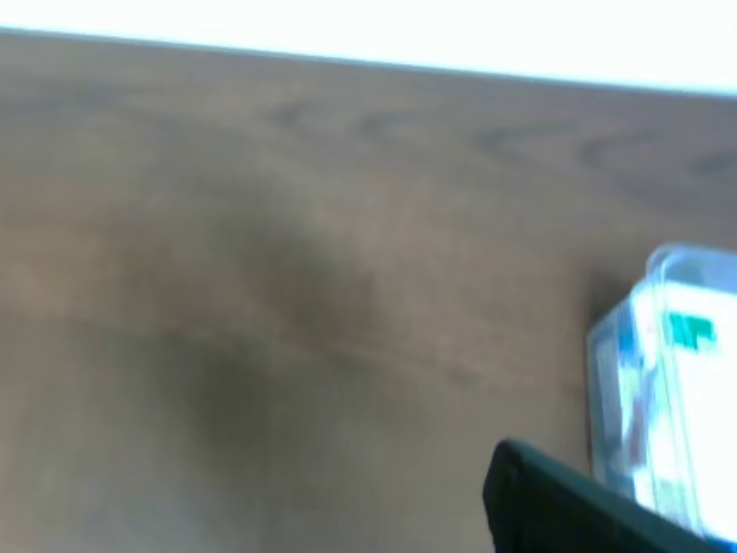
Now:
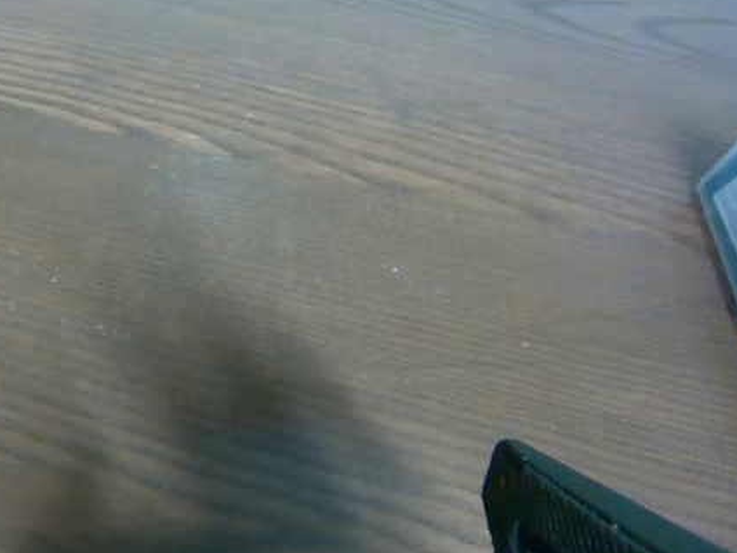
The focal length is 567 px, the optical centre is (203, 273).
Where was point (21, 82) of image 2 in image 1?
[85, 295]
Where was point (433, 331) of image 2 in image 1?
[373, 487]
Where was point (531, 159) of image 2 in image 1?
[462, 321]
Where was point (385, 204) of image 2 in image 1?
[346, 380]
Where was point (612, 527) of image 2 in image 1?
on the gripper
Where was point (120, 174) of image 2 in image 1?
[161, 375]
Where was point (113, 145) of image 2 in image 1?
[154, 348]
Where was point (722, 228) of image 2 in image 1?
[596, 377]
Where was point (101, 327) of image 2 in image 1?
[159, 503]
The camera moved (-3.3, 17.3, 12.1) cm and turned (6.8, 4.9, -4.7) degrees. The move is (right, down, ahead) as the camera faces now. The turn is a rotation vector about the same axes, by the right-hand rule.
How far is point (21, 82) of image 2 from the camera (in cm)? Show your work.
Same point in image 1: (85, 295)
Lens distortion: small
Without the rotation = (85, 295) rotated by (-6.8, -4.9, 4.7) degrees = (27, 352)
Shift in y = 352 − 82 = 270 px
Pixels from centre = 352 − 273 = 79 px
Depth = (focal length × move down − pixels from centre × move ahead) / shift = (567 × 17.3 − 79 × 12.1) / 270 = (9809.1 − 955.9) / 270 = 8853.2 / 270 = 32.8 cm
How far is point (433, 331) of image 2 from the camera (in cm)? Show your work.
Same point in image 1: (373, 487)
Lens distortion: small
Without the rotation = (373, 487) rotated by (-6.8, -4.9, 4.7) degrees = (308, 574)
Shift in y = 574 − 331 = 243 px
Pixels from centre = 574 − 273 = 301 px
Depth = (focal length × move down − pixels from centre × move ahead) / shift = (567 × 17.3 − 301 × 12.1) / 243 = (9809.1 − 3642.1) / 243 = 6167 / 243 = 25.4 cm
